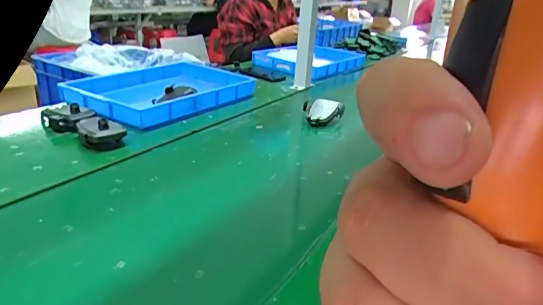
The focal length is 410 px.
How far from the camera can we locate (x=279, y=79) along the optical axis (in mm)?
1238

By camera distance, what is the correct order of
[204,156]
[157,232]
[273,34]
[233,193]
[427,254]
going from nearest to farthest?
[427,254] < [157,232] < [233,193] < [204,156] < [273,34]

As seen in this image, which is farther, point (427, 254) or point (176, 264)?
point (176, 264)

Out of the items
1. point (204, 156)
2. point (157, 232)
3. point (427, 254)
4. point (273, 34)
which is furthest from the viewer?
point (273, 34)

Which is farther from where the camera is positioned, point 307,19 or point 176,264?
point 307,19

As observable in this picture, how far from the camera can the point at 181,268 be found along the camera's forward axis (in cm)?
45.2

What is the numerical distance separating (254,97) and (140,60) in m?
0.618

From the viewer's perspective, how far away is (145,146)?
0.769 m

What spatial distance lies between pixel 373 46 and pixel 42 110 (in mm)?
1183

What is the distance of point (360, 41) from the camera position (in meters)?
1.608

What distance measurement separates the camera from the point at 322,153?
80.5cm

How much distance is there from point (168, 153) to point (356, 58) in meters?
0.849

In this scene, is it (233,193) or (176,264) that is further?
(233,193)

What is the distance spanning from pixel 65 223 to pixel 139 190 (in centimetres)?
11.8

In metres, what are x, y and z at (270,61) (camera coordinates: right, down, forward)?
(-0.003, -0.289, 1.306)

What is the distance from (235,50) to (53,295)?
123.5 cm

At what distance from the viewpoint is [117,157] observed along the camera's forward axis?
28.08 inches

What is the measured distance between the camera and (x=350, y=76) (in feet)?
4.450

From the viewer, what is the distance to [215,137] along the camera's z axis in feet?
2.728

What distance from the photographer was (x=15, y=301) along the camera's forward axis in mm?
404

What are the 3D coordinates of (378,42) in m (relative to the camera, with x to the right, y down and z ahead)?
(0.417, -0.427, 1.601)

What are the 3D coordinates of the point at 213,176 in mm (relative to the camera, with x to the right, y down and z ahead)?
(-96, 39, 680)

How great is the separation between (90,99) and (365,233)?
2.882 feet
